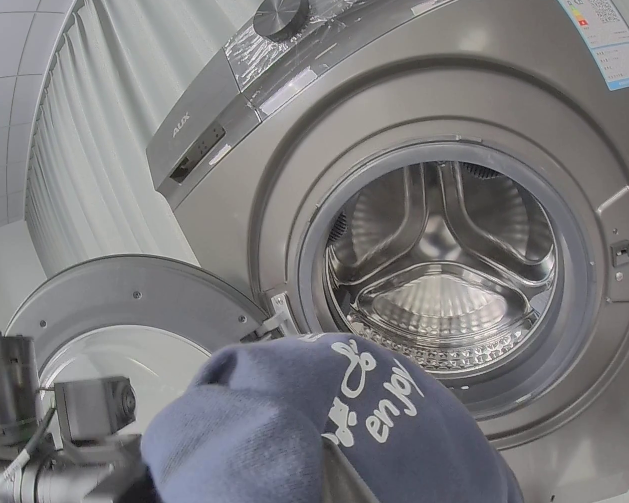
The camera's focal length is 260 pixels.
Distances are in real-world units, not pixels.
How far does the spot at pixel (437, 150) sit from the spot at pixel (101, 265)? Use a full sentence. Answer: Taking depth into account, the spot at pixel (101, 265) and the spot at pixel (437, 150) are 36.9 cm apart.
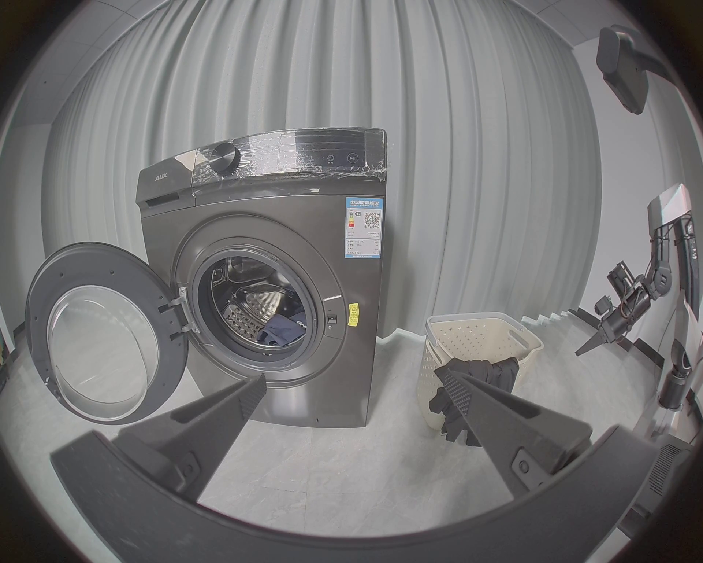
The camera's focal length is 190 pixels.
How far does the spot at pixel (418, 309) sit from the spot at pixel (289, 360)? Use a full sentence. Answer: Taking depth into account, the spot at pixel (289, 360) and the spot at pixel (418, 309) are 80.7 cm apart.
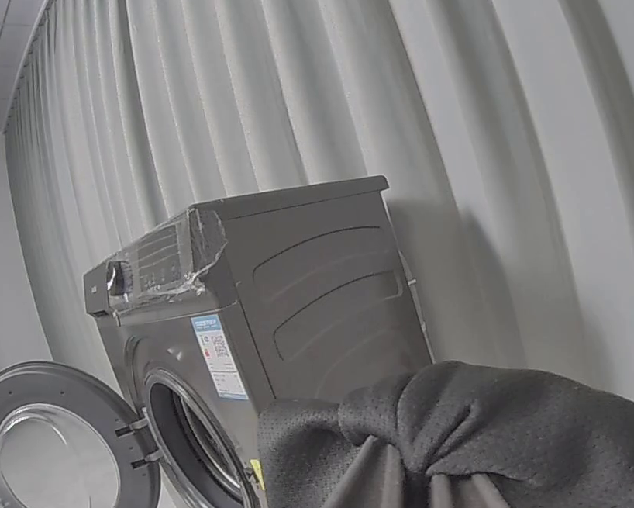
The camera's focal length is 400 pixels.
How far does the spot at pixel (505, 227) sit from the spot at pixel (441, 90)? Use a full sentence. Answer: Taking depth into account, the spot at pixel (441, 90) and the spot at pixel (505, 227) are 31.7 cm apart.
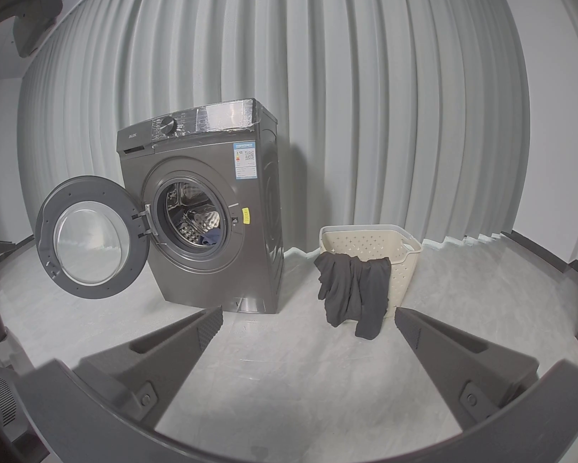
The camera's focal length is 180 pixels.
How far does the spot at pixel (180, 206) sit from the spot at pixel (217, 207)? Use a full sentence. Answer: Taking depth into account, the spot at pixel (217, 207) and the spot at pixel (180, 206) are 49.5 cm apart.
